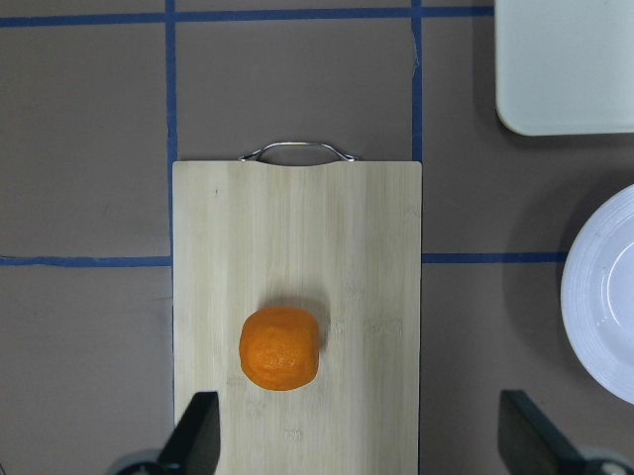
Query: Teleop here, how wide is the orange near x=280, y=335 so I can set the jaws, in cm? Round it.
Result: 7 centimeters
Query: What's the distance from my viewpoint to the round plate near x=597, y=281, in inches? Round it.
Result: 17 inches
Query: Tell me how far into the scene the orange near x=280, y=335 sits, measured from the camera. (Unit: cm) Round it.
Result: 39 centimeters
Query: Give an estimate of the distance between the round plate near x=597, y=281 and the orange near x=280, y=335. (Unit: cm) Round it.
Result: 30 centimeters
